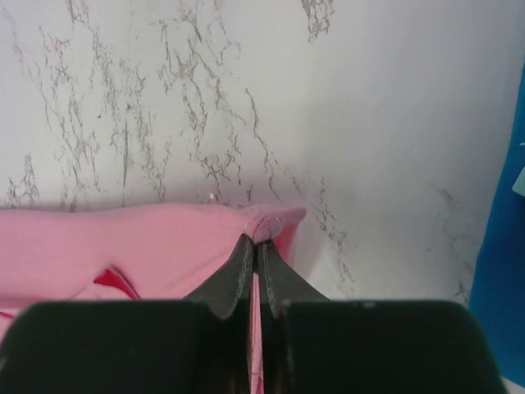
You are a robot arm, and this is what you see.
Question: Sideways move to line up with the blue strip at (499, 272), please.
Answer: 88 mm to the right

